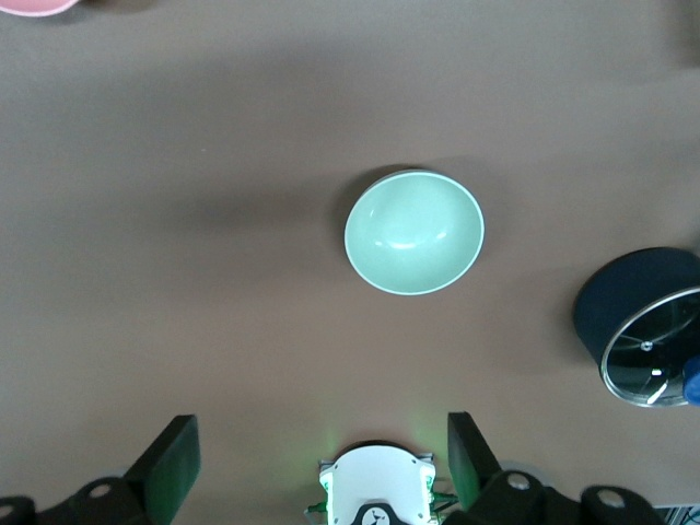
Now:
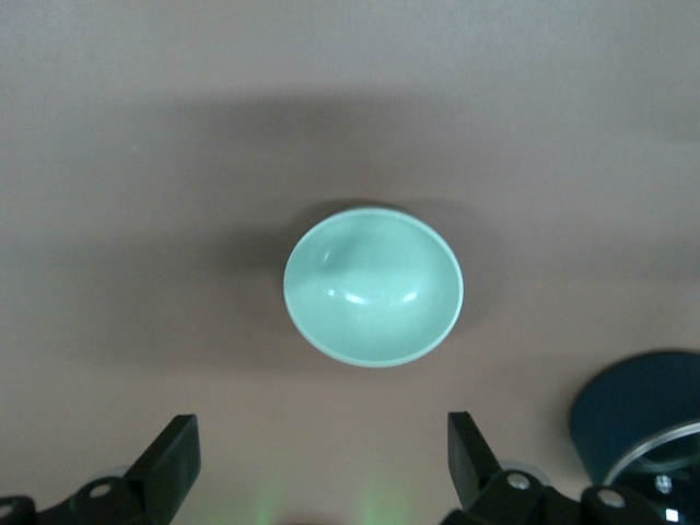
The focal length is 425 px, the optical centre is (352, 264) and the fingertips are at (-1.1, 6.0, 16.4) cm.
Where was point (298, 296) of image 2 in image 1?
[355, 250]
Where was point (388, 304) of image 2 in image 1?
[424, 245]
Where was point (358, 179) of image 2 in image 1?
[391, 150]
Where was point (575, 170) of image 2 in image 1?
[559, 116]
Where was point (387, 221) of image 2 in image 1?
[419, 180]
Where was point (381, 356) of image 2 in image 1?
[421, 287]
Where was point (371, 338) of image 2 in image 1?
[413, 274]
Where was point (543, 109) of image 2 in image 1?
[529, 73]
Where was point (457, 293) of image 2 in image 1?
[479, 231]
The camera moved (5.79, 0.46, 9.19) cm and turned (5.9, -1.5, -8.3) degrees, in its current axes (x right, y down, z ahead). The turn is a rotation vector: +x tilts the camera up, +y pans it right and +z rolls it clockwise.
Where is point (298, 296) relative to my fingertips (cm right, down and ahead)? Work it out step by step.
Same point in image 1: (355, 250)
Lens distortion: small
Corrected for the turn = (355, 250) rotated by (-5.9, 1.5, 8.3) degrees = (365, 295)
Disparity in x = 365 - 298 = 67 px
Pixels from centre = 365 - 352 = 13 px
Depth = (focal length * move right - pixels from centre * move ahead) / disparity = (425 * 5.79 - 13 * 9.19) / 67 = (2460.75 - 119.47) / 67 = 2341.28 / 67 = 34.9 cm
Right of the camera = (x - centre x) * depth / focal length = (298 - 352) * 34.9 / 425 = -4.4 cm
Down from the camera = (y - centre y) * depth / focal length = (296 - 264) * 34.9 / 425 = 2.6 cm
Offset = (right, down, depth) - fingertips = (-4.4, 2.6, 34.9) - (-1.1, 6.0, 16.4) = (-3.3, -3.4, 18.5) cm
Between the fingers? no
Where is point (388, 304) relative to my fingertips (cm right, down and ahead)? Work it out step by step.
Same point in image 1: (424, 245)
Lens distortion: small
Corrected for the turn = (424, 245) rotated by (-5.9, 1.5, 8.3) degrees = (434, 300)
Disparity in x = 434 - 388 = 46 px
Pixels from centre = 434 - 352 = 82 px
Depth = (focal length * move right - pixels from centre * move ahead) / disparity = (425 * 5.79 - 82 * 9.19) / 46 = (2460.75 - 753.58) / 46 = 1707.17 / 46 = 37.1 cm
Right of the camera = (x - centre x) * depth / focal length = (388 - 352) * 37.1 / 425 = 3.1 cm
Down from the camera = (y - centre y) * depth / focal length = (304 - 264) * 37.1 / 425 = 3.5 cm
Offset = (right, down, depth) - fingertips = (3.1, 3.5, 37.1) - (-1.1, 6.0, 16.4) = (4.2, -2.5, 20.7) cm
Between the fingers? no
